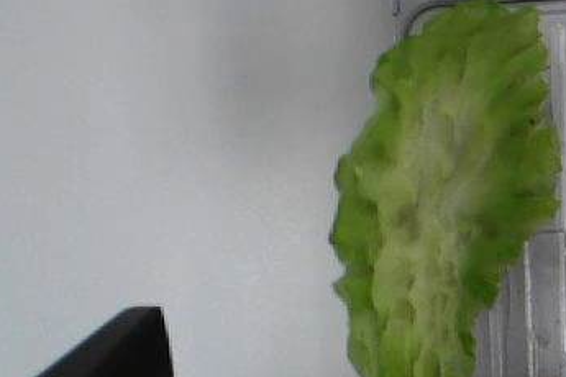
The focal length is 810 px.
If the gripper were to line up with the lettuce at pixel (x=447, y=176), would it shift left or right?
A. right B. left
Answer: A.
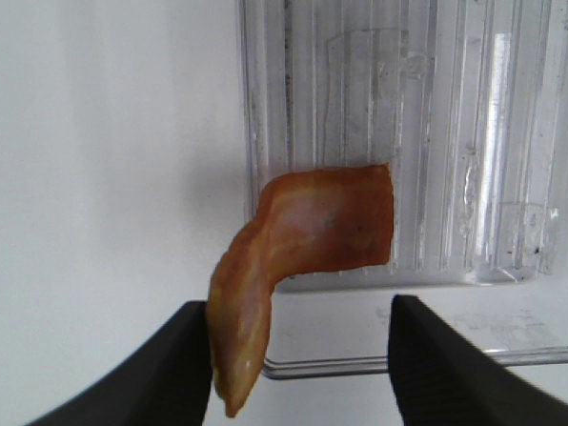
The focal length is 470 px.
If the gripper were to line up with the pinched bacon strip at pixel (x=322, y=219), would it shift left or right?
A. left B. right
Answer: B.
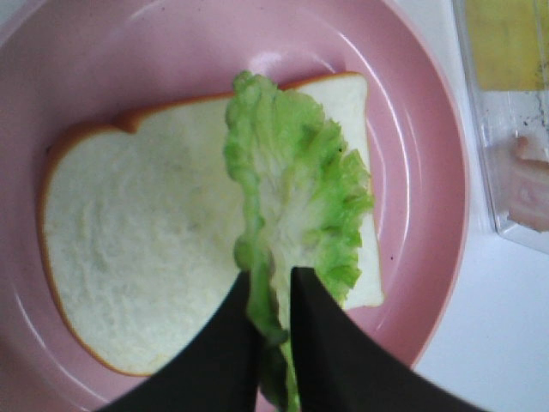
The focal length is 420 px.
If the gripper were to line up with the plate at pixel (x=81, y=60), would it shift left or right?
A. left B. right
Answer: A.
